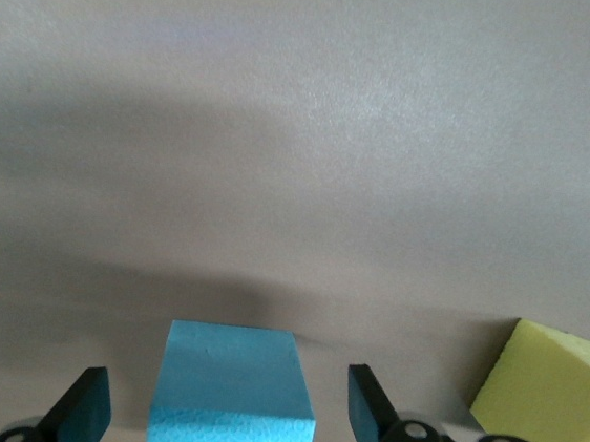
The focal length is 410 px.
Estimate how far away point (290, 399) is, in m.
0.147
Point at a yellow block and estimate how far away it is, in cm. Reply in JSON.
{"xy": [532, 399], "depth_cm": 18.0}
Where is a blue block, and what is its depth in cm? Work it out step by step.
Pixel: (231, 409)
Edges: (154, 396), (312, 409)
Size in the image = √((312 - 154)² + (409 - 396)²) = 159 px
Physical size ≈ 5.6 cm
Distance = focal length · physical size / size in the image = 410 · 5.6 / 159 = 14.4 cm
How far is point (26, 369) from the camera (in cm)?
19.8
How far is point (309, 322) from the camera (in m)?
0.199
